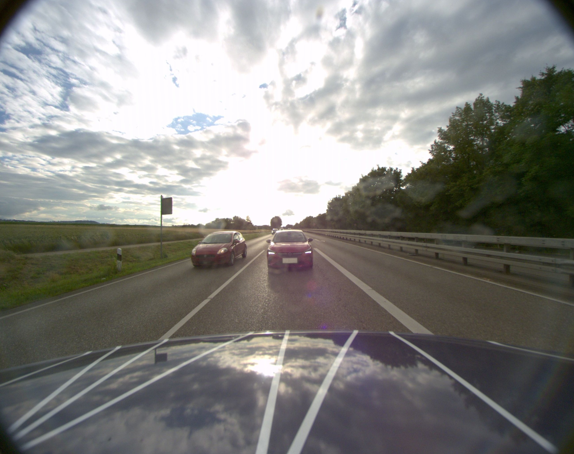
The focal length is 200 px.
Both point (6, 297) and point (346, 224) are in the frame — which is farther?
point (346, 224)

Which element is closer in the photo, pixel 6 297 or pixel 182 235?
pixel 6 297

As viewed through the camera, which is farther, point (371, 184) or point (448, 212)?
point (371, 184)

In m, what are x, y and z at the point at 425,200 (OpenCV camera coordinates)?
(14.52, -2.70, 21.06)

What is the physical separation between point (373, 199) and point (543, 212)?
25945mm

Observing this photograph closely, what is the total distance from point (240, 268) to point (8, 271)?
8.26m

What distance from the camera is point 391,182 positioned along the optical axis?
38448mm

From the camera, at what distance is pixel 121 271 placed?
25.5ft

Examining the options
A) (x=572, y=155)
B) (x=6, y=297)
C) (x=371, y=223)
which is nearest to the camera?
(x=6, y=297)

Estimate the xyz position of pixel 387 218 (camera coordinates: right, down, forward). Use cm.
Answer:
(1799, -150, 3593)

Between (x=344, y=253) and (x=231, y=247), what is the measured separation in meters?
6.80

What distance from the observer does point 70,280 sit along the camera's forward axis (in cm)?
802

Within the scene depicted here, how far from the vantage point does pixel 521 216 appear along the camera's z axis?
49.2ft

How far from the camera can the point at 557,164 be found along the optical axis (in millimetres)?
11302

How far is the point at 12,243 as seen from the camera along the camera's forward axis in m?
11.7

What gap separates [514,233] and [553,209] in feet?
9.72

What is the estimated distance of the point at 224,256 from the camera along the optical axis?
809 cm

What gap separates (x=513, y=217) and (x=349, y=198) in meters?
38.7

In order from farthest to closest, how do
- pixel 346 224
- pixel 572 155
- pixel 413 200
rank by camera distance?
pixel 346 224 → pixel 413 200 → pixel 572 155

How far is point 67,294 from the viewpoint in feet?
18.3

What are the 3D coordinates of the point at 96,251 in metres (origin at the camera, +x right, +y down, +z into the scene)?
(-12.93, 1.66, 13.80)

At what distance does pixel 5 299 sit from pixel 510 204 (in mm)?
27095

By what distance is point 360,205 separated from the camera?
42049 mm
